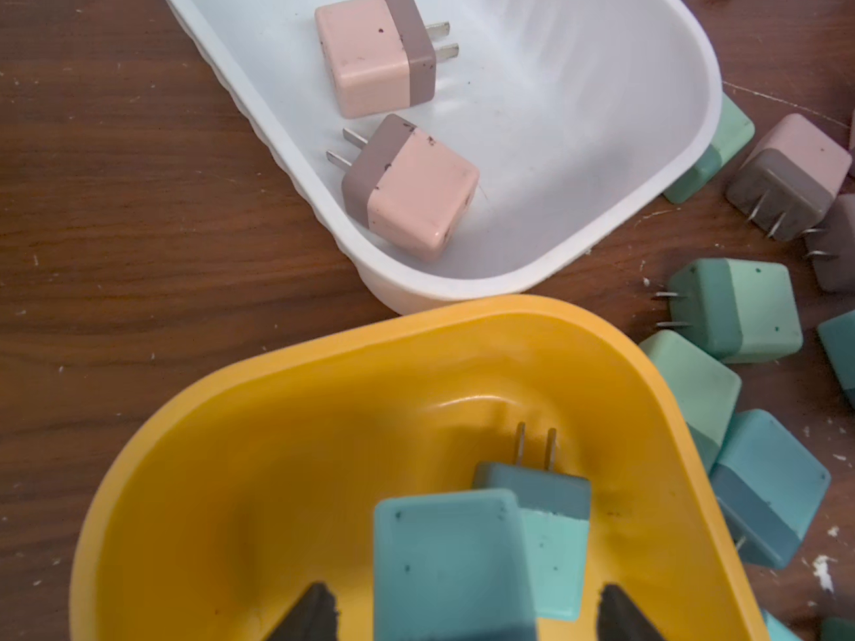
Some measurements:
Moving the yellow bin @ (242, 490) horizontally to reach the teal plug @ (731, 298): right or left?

Right.

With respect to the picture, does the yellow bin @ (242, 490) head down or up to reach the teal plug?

Up.

